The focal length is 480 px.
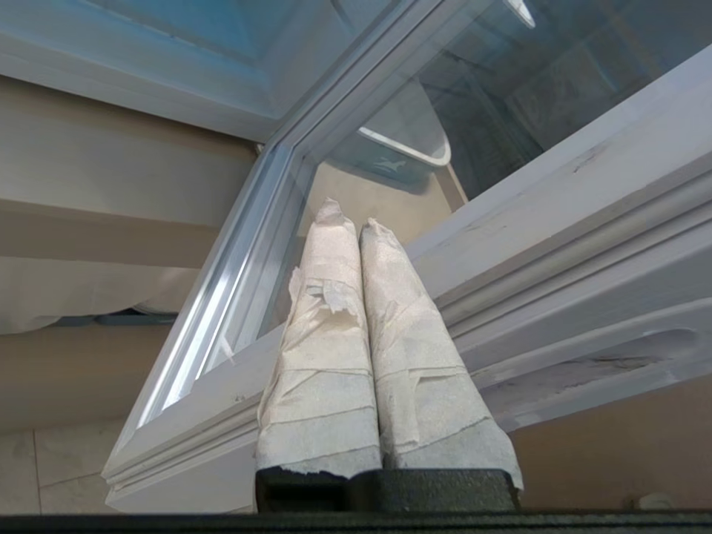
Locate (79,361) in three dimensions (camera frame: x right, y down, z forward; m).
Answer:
(-0.457, 0.157, 0.757)

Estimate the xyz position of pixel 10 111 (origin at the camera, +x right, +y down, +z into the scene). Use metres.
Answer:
(-0.257, -0.116, 0.337)

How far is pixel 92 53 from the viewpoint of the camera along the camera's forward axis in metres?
0.356

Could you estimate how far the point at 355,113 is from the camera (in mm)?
456

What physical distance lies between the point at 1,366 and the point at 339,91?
25.16 inches

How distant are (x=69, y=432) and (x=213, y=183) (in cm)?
88.8

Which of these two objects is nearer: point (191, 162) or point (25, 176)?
point (25, 176)

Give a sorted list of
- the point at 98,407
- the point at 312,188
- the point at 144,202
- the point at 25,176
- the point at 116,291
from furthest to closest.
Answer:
the point at 98,407, the point at 116,291, the point at 312,188, the point at 144,202, the point at 25,176

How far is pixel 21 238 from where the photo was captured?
36.6 centimetres

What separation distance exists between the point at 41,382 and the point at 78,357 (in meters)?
0.066

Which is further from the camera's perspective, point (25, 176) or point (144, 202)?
point (144, 202)

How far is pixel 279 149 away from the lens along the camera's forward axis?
1.563ft

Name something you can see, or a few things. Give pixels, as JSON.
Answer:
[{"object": "recessed handle", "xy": [624, 353]}]

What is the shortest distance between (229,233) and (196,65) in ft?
0.564

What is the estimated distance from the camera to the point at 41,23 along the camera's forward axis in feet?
1.090

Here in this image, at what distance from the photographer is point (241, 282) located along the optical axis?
14.33 inches

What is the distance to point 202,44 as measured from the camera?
45.5cm

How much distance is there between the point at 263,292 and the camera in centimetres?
38.2
